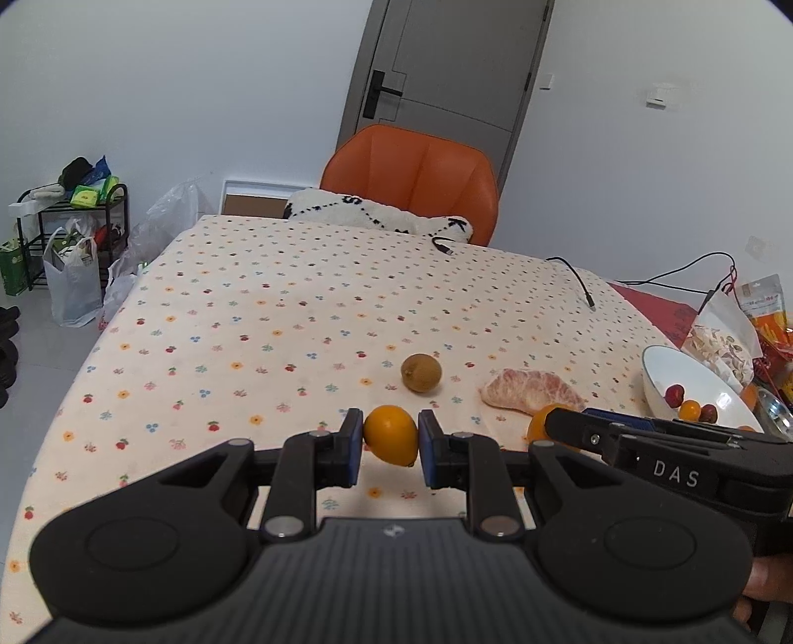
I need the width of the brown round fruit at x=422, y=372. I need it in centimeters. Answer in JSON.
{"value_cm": 2.8}
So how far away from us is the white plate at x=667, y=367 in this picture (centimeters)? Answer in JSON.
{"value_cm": 34.0}
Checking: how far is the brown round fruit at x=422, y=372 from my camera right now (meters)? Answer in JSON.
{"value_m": 0.249}
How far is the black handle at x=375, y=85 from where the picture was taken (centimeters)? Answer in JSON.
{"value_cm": 140.3}
